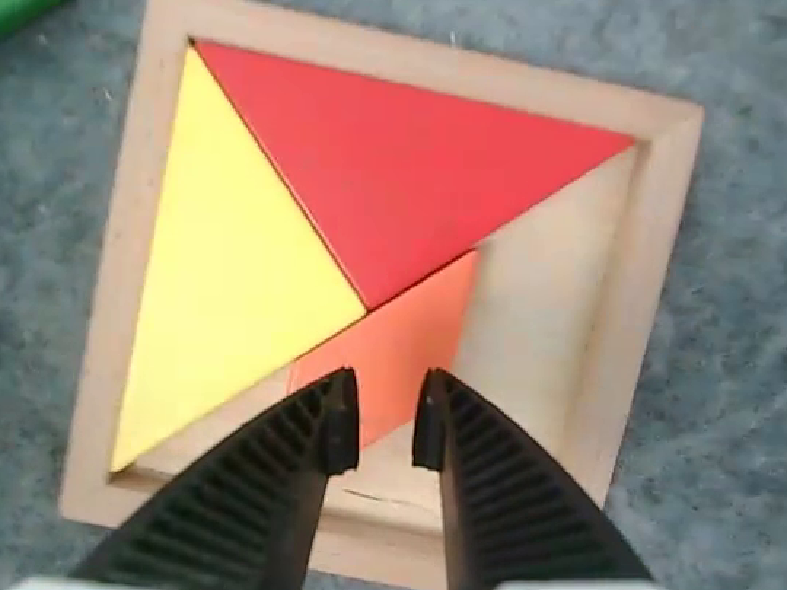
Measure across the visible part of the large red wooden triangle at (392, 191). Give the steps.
Actual span: about 5.1 cm
Edge pixels: (367, 309), (416, 87)
Apparent span = sqrt((416 - 367)^2 + (309 - 87)^2) = 227 px
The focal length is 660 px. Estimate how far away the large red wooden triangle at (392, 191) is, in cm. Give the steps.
Distance = focal length * actual span / apparent span = 660 * 5.1 / 227 = 14.8 cm
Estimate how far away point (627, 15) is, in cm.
15.0
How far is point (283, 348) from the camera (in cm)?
15.1
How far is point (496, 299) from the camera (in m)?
0.154
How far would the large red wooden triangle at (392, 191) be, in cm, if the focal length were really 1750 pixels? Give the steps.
Distance = focal length * actual span / apparent span = 1750 * 5.1 / 227 = 39.3 cm
